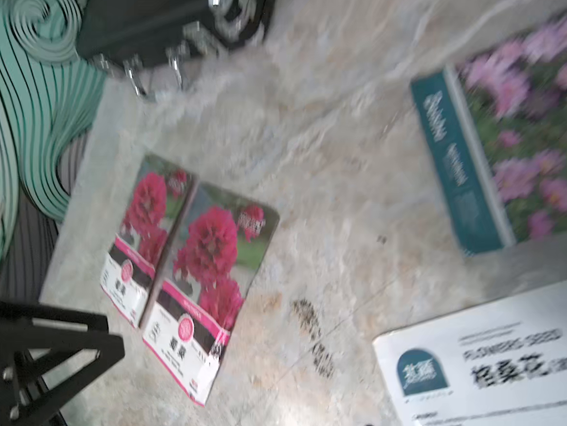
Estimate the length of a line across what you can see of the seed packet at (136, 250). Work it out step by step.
Real size: about 17.1 cm
Edge pixels: (115, 306), (171, 163)
Apparent size = sqrt((171 - 115)^2 + (306 - 163)^2) = 154 px
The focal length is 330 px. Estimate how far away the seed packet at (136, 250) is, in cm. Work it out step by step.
Distance from the camera = focal length * real size / apparent size = 330 * 17.1 / 154 = 36.6 cm
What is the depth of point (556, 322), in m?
0.160
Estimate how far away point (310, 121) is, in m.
0.267
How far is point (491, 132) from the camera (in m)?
0.189
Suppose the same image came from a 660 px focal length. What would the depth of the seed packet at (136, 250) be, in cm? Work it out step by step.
Distance from the camera = focal length * real size / apparent size = 660 * 17.1 / 154 = 73.3 cm
